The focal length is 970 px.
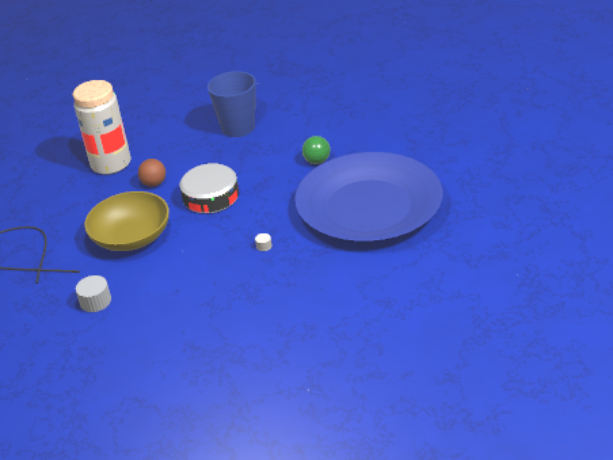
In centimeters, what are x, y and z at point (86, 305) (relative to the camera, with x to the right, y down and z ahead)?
(-29.1, 10.1, 126.8)

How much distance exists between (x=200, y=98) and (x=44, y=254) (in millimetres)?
445

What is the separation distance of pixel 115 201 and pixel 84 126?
0.449 ft

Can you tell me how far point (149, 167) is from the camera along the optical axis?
1454mm

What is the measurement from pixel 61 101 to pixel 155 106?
184mm

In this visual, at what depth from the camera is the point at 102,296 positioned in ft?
4.15

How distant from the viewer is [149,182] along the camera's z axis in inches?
57.48

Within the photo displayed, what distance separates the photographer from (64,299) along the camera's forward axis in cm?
129.9

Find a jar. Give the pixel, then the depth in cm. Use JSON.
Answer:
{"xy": [101, 126], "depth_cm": 145.7}

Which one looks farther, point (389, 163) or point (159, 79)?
point (159, 79)

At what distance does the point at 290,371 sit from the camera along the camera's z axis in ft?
3.82

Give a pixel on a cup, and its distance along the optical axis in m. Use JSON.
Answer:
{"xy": [233, 107], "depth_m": 1.523}

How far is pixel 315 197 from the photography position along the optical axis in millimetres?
1406

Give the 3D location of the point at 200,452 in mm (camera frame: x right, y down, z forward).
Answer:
(-119, 247, 1082)

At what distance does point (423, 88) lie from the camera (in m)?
1.63

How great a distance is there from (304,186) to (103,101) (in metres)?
0.33

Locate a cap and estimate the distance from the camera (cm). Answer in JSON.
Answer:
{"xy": [92, 293], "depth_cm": 126.0}

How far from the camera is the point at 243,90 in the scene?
157.7 cm

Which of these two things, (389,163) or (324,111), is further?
(324,111)
